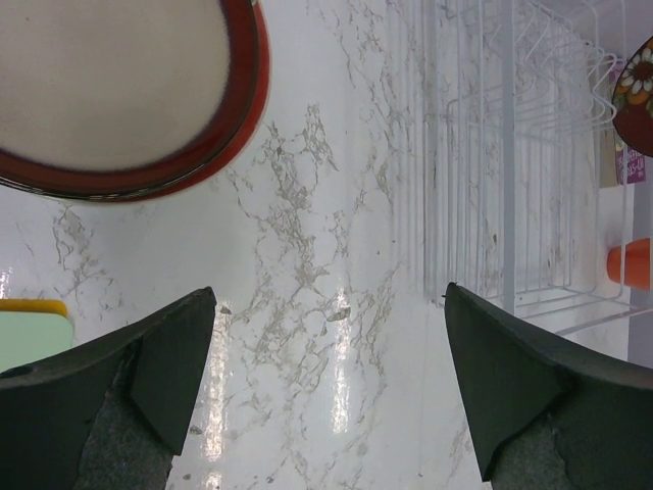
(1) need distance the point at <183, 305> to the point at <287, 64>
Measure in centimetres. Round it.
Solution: 27 centimetres
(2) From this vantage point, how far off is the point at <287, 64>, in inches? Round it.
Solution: 13 inches
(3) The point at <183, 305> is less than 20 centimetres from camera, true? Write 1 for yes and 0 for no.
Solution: 1
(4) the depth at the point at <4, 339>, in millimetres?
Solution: 226 millimetres
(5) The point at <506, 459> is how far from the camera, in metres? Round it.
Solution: 0.10 metres
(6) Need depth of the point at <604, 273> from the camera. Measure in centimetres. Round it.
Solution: 65 centimetres
